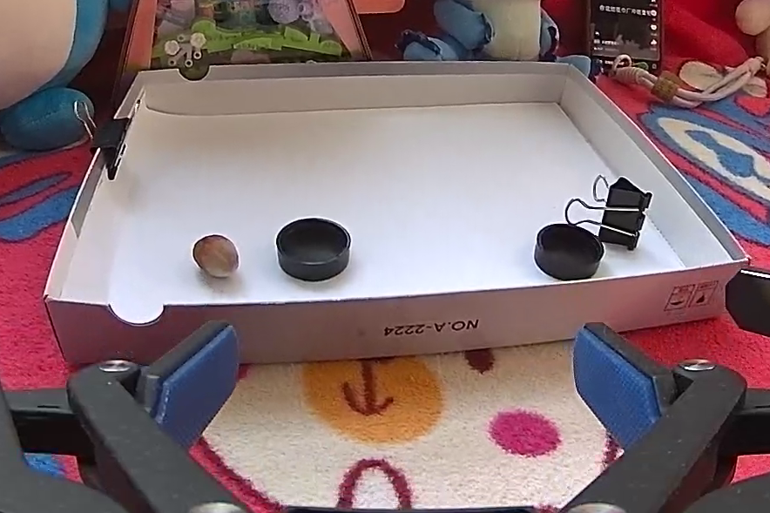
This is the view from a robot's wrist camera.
Which way should the black binder clip seen at <623, 213> be pushed to move it toward the middle of the photo, right or left? left
Tap the brown nut seen at <215, 254> on its right side, camera view. Does the brown nut seen at <215, 254> end up farther or closer, relative to the black binder clip seen at <623, 213>? farther
If x were measured leftward from the right edge, which of the brown nut seen at <215, 254> and the image centre would have the higher x, the object or the centre? the object
